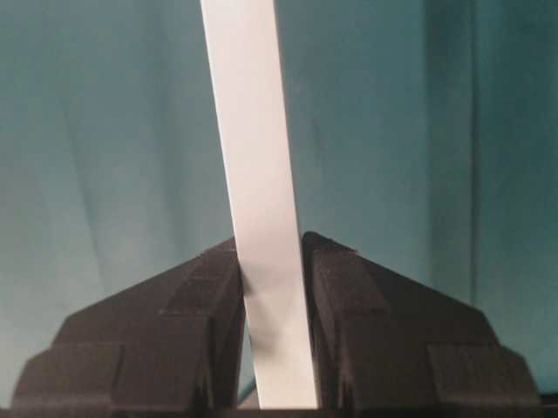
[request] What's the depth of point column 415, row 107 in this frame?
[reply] Roughly 17.7 inches from the viewpoint.
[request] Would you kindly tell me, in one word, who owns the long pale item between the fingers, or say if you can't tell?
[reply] Unknown
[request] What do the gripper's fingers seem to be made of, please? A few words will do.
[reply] Dark rubber or plastic
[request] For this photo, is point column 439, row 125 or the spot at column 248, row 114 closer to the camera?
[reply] The spot at column 248, row 114 is in front.
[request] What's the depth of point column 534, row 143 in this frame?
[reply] Roughly 17.6 inches.
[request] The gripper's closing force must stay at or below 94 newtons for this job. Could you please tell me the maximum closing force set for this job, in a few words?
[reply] 94 newtons
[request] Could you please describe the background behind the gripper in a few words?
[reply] A plain blue-green backdrop
